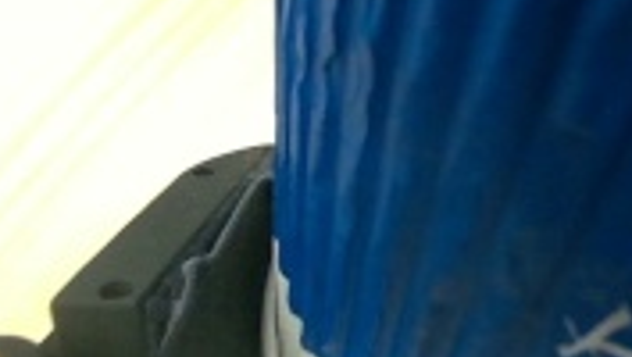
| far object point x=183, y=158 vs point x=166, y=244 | Point x=183, y=158 |
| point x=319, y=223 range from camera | 6.4 cm |
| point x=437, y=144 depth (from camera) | 4.9 cm |
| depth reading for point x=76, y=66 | 30.6 cm |
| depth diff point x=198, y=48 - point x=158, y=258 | 22.9 cm |
